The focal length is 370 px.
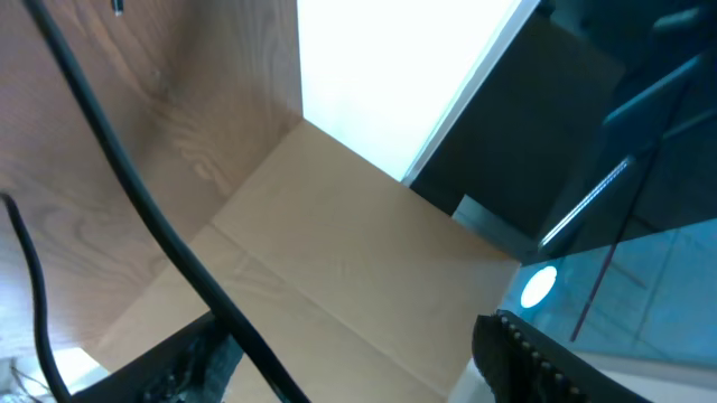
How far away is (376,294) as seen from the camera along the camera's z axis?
0.963 meters

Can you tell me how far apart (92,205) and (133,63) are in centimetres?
24.4

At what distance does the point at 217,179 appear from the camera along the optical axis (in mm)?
875

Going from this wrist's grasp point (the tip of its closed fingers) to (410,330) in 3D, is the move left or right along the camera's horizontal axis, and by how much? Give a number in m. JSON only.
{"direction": "right", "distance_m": 0.129}

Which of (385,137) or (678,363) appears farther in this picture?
(678,363)

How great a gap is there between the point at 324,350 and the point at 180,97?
66.5 centimetres

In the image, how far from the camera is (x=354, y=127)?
97.0 centimetres

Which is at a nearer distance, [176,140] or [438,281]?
[176,140]

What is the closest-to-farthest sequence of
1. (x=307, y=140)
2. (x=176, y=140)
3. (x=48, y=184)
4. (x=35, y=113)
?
(x=35, y=113) < (x=48, y=184) < (x=176, y=140) < (x=307, y=140)

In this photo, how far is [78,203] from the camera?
0.538 metres

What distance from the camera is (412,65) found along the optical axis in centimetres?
65.7

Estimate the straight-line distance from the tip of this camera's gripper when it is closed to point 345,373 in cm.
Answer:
89.8

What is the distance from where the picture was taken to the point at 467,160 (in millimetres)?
1194

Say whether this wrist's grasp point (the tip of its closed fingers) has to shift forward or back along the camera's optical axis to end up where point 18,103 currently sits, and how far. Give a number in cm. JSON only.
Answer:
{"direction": "forward", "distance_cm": 28.4}

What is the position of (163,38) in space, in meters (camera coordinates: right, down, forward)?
(-0.266, -0.220, 0.485)

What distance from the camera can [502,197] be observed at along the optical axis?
1.218m

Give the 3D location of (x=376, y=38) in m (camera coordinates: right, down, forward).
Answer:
(0.028, -0.294, 0.653)

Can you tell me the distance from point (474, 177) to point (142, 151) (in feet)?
3.142

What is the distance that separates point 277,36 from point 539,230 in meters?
1.013

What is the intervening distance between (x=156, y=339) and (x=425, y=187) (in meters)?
0.837

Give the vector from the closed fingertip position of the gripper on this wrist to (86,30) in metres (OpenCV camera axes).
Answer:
(-0.297, -0.220, 0.296)

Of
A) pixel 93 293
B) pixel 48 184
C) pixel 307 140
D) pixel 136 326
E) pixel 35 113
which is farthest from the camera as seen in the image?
pixel 307 140

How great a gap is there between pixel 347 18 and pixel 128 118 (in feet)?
1.315

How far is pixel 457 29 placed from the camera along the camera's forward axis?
53.8 centimetres

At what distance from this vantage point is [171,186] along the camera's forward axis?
724 mm

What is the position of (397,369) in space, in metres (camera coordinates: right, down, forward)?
(0.091, 0.423, 0.912)

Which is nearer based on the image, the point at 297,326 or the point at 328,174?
the point at 297,326
